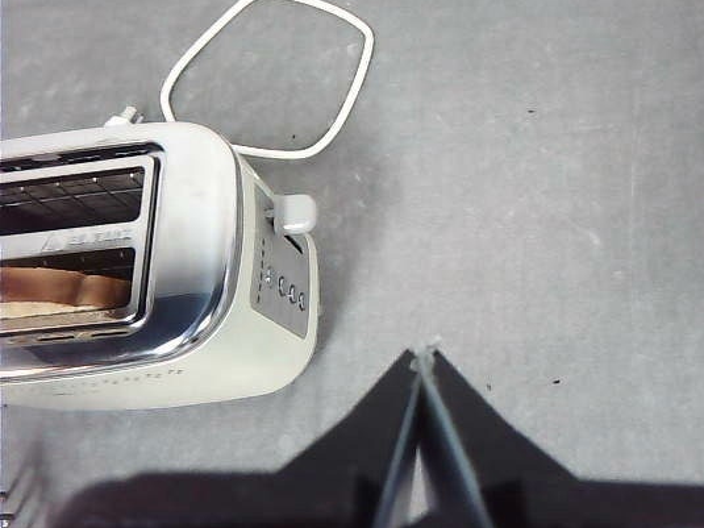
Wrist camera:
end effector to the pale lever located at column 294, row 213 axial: 25.4 cm
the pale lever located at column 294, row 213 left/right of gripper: Left
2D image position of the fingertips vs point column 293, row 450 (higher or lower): Higher
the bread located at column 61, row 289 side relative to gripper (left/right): Left
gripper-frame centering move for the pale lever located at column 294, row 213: Left 8.9 cm, down 4.8 cm
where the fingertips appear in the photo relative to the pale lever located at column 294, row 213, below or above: Below
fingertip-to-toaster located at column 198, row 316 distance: 23.1 cm
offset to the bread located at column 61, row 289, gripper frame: Left 19.1 cm, down 5.9 cm, forward 16.5 cm
